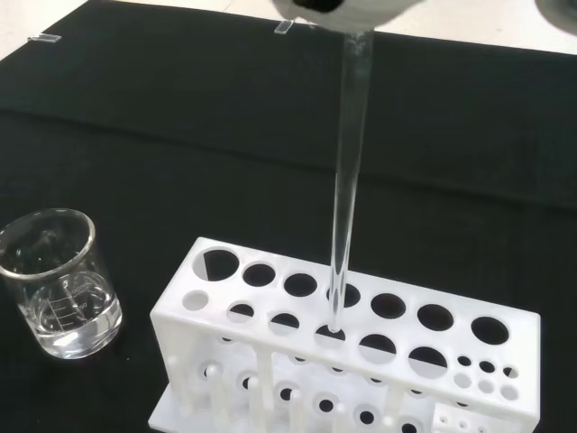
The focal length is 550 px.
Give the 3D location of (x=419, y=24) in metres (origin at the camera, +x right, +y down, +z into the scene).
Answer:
(0.559, -0.838, 2.412)

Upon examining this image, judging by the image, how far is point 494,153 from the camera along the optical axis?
60.2 cm

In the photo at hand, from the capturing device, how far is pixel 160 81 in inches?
28.79

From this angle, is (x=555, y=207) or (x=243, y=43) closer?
(x=555, y=207)

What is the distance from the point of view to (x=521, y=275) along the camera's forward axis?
0.474 metres

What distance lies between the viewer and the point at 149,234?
0.520 meters

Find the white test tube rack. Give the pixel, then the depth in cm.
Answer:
[361, 362], 31.4 cm

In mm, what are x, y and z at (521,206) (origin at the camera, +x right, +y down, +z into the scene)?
(224, -11, 539)

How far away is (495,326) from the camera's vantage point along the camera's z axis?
14.76 inches

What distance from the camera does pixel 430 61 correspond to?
29.84 inches

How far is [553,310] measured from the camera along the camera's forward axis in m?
0.446

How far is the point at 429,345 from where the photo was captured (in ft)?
1.056

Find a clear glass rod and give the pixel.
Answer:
(347, 180)

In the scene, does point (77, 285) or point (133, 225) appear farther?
point (133, 225)

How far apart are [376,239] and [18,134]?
433mm

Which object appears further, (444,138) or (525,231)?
(444,138)

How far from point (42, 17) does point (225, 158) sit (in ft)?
8.092

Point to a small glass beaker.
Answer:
(55, 280)

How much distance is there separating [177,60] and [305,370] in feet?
1.717

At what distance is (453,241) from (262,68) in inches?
15.20
